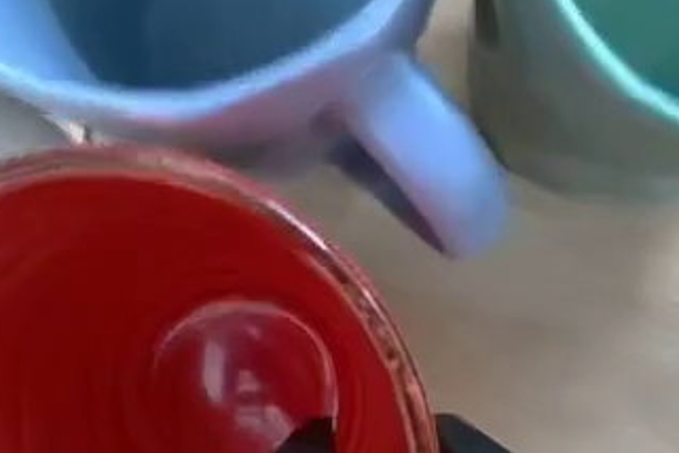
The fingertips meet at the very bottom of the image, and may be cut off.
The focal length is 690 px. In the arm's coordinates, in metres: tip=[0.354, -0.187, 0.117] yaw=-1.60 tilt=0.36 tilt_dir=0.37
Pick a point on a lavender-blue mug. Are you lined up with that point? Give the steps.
Lavender-blue mug: at (161, 32)
Spot straight below the gripper: (399, 388)
Error right in the picture ≈ -0.064 m
Error up in the picture ≈ 0.097 m
Picture right, in the arm's axes = (cos(yaw), sin(yaw)) = (cos(-1.60), sin(-1.60)) = (-0.029, -1.000)
Picture up, in the arm's axes = (-sin(yaw), cos(yaw)) = (1.000, -0.029)
Move = error right × picture right + error up × picture up = -0.064 × (-0.029, -1.000) + 0.097 × (1.000, -0.029) = (0.099, 0.061) m
New position = tip + move = (0.354, -0.187) + (0.099, 0.061) = (0.453, -0.126) m
Distance to move = √(0.099² + 0.061²) = 0.116 m
Lined up (within 0.02 m)? 0.116 ≥ 0.02, so no
